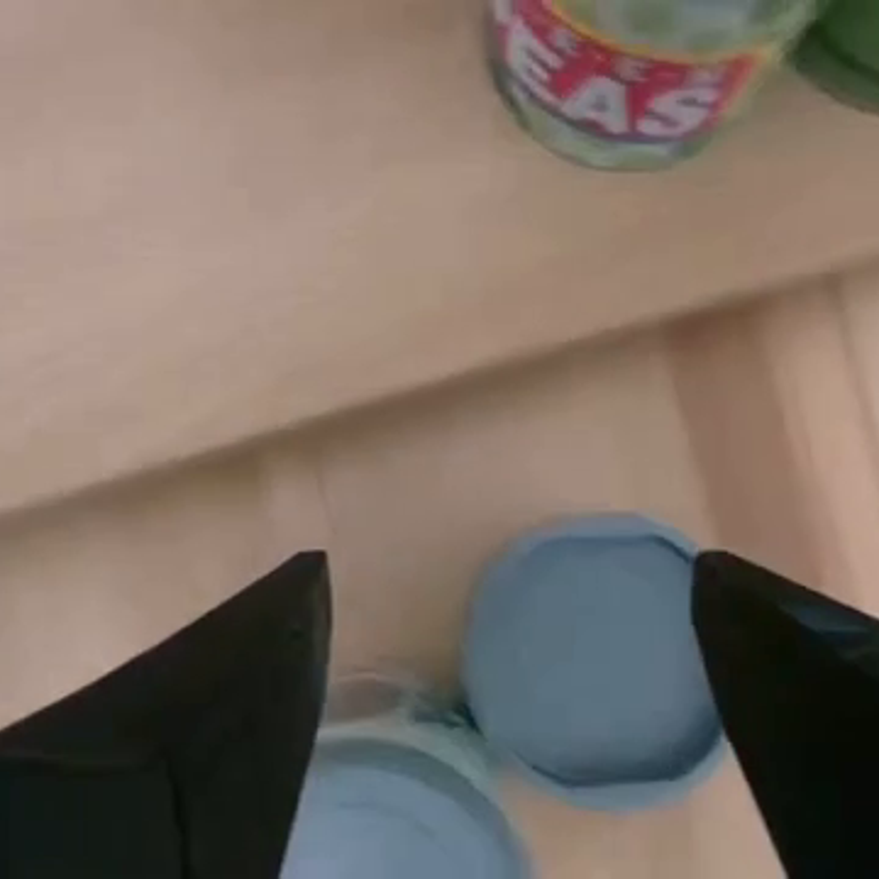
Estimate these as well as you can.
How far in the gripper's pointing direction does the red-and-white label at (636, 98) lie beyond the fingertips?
59 mm
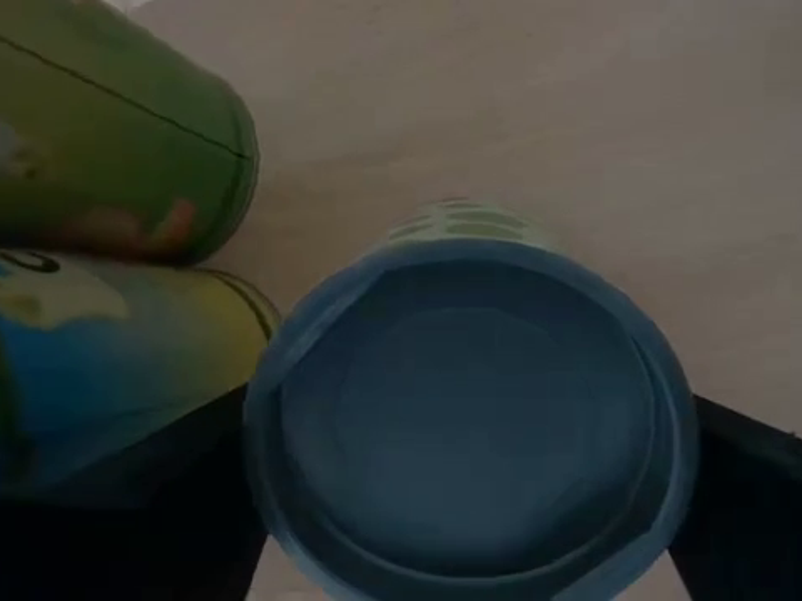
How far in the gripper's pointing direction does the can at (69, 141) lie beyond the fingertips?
16 mm
